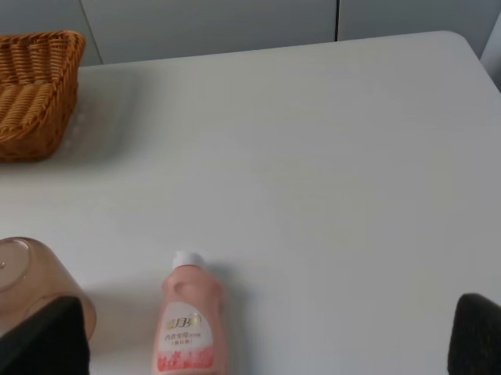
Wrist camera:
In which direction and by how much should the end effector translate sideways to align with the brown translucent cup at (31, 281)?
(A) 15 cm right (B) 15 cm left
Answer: B
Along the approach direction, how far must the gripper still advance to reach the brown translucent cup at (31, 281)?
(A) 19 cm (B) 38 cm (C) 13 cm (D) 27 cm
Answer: A
